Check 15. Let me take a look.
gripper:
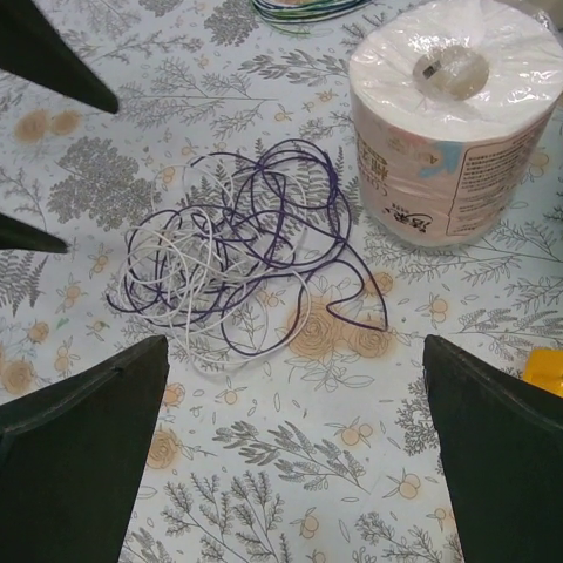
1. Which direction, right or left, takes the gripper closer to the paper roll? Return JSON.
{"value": "right"}
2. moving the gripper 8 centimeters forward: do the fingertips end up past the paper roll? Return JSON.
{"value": false}
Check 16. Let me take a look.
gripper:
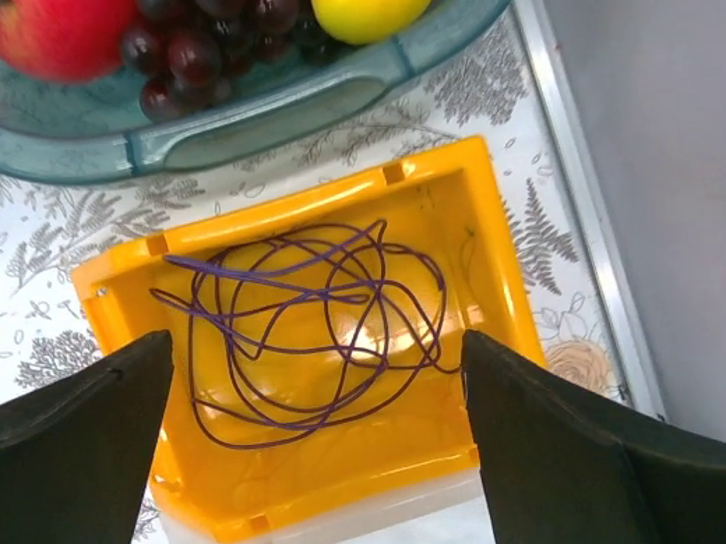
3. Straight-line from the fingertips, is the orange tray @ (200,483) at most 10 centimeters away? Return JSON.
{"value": false}
